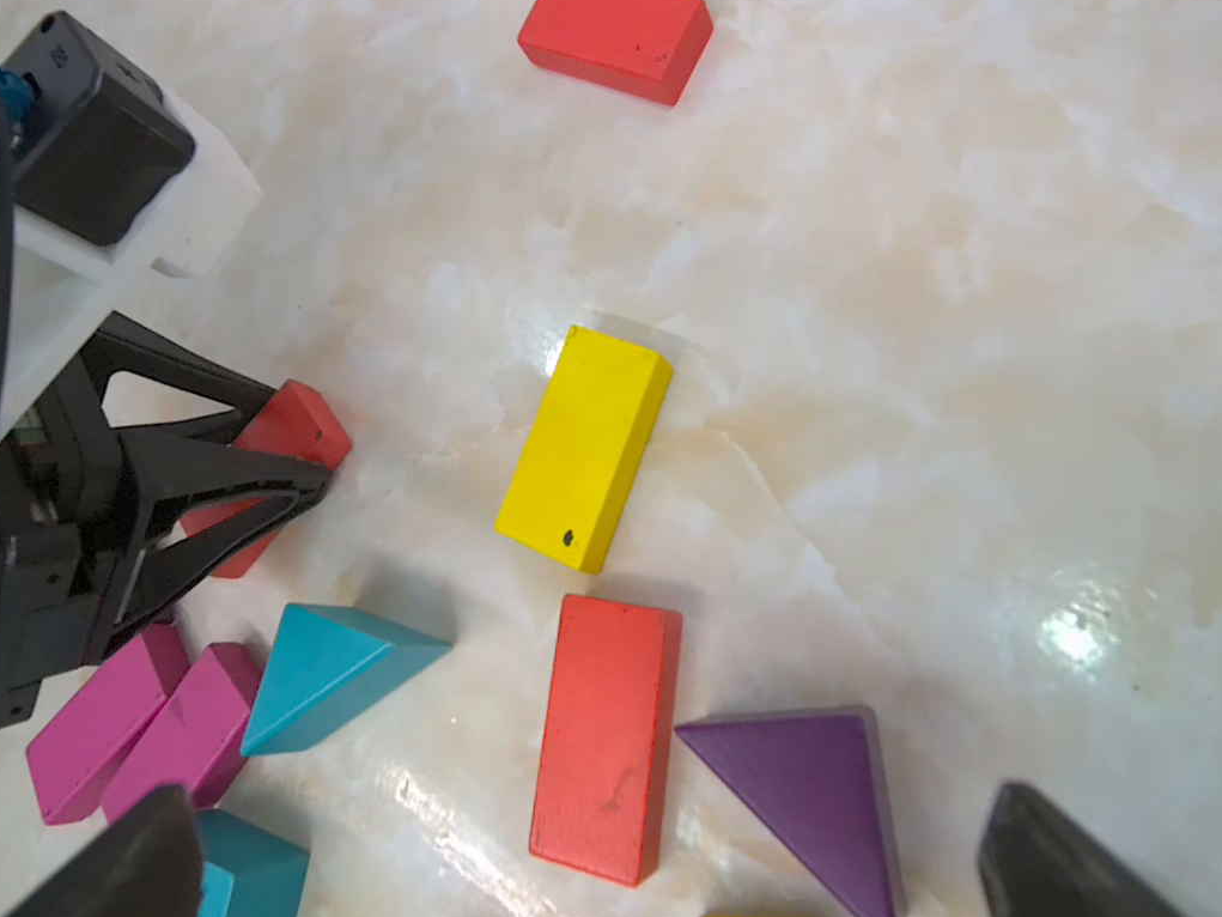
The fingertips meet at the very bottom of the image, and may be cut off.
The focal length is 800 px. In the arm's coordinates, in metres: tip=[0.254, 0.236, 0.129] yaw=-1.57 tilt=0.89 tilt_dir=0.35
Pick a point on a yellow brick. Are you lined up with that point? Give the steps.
Yellow brick: pixel (602, 400)
Spot straight below the gripper: (750, 782)
Offset right in the image: about -0.039 m
Offset up in the image: about 0.089 m
Image right, in the arm's axes = (cos(yaw), sin(yaw)) = (cos(-1.57), sin(-1.57)) = (0.001, -1.000)
Image up, in the arm's axes = (-sin(yaw), cos(yaw)) = (1.000, 0.001)
Move = offset right * image right + offset up * image up = -0.039 * (0.001, -1.000) + 0.089 * (1.000, 0.001) = (0.089, 0.039) m
Goal = tip + move = (0.254, 0.236) + (0.089, 0.039) = (0.343, 0.275) m
Length of the move = sqrt(0.089^2 + 0.039^2) = 0.097 m
Lined up (within 0.02 m)? 0.097 >= 0.02, so no
